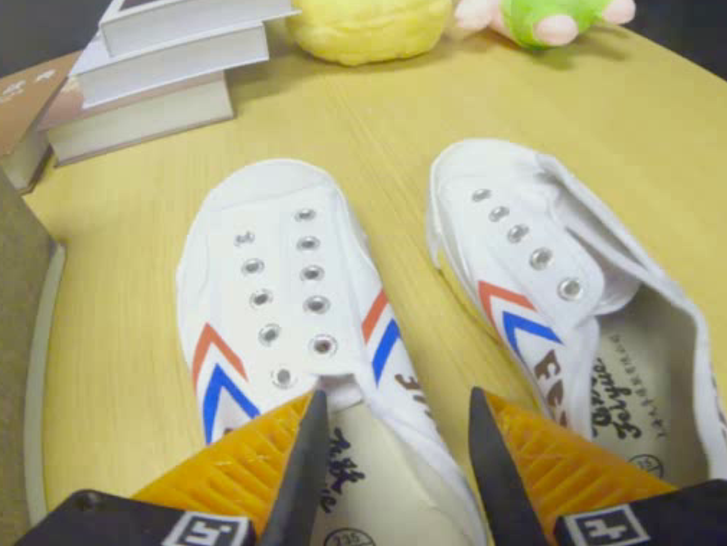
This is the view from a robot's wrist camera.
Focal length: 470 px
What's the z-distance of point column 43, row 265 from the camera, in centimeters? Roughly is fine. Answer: 25 centimeters
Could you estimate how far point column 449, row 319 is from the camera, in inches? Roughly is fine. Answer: 9 inches
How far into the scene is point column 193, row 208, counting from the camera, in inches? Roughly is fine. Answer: 12 inches
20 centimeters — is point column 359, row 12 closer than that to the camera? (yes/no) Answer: No
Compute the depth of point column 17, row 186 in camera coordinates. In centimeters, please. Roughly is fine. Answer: 32 centimeters
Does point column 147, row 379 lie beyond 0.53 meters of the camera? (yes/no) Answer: No
